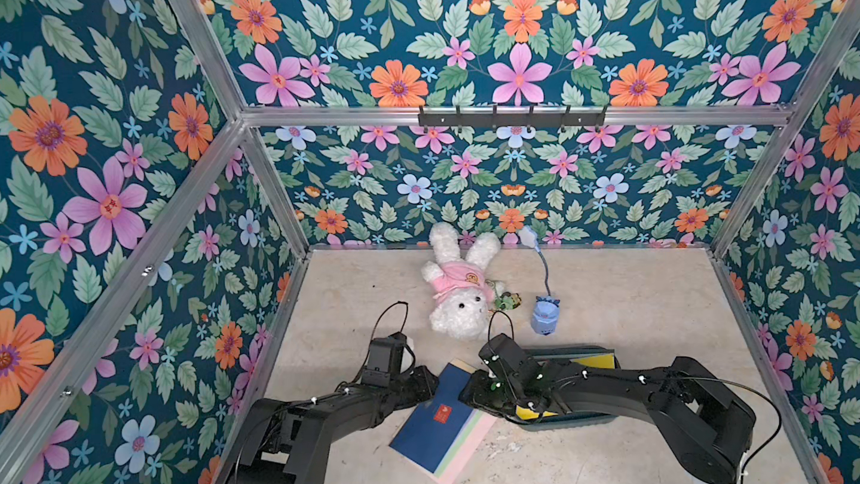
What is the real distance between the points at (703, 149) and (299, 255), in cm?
109.8
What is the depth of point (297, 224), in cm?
119.6
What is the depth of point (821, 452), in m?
0.907
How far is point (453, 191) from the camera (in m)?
1.128
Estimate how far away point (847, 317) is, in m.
0.840
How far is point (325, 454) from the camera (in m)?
0.495
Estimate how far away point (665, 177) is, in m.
1.096
